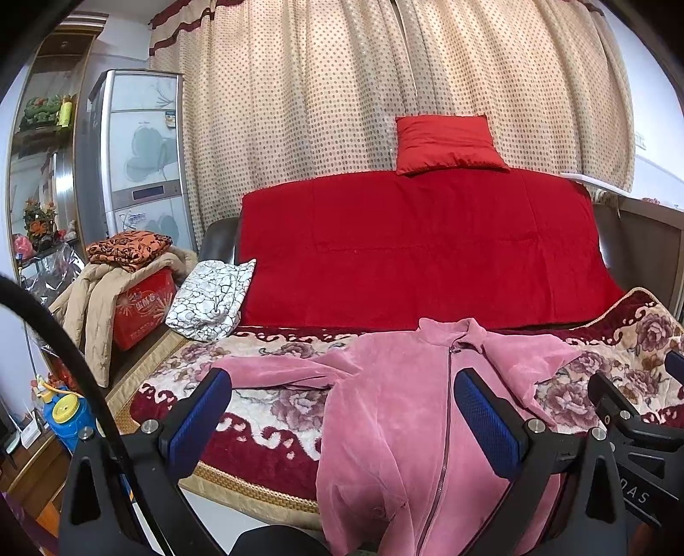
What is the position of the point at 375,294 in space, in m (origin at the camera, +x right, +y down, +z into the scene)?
(0.101, 0.001, 0.764)

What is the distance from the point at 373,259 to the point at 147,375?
2.526 feet

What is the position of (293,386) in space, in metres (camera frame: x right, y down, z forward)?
(-0.097, 0.187, 0.501)

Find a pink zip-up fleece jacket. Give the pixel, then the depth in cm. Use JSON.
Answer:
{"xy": [398, 411], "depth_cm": 40.1}

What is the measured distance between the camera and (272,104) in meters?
0.95

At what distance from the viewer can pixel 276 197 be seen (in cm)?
95.1

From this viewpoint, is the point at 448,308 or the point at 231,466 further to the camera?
the point at 448,308

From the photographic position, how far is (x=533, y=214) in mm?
653

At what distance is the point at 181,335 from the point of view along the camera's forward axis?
2.441 feet

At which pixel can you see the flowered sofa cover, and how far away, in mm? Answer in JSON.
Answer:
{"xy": [265, 411], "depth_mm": 447}

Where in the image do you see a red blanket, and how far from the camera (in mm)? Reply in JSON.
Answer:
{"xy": [419, 248], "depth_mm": 761}

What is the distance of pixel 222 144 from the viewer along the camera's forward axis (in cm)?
105.1

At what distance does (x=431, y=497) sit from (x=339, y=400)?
0.751 feet

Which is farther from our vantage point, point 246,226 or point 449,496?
point 246,226

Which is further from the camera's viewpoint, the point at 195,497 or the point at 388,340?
the point at 388,340

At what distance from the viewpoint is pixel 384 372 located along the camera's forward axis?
500 mm

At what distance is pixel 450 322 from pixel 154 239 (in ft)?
3.12

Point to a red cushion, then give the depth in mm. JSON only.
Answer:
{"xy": [445, 146], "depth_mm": 778}

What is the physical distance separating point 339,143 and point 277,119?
1.076 ft

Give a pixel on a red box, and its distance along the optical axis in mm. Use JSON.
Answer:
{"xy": [141, 308], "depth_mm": 644}

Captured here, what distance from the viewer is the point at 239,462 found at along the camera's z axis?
34.7cm

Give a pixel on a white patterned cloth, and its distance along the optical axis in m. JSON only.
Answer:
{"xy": [210, 300], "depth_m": 0.755}

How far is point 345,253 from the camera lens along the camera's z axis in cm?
82.4
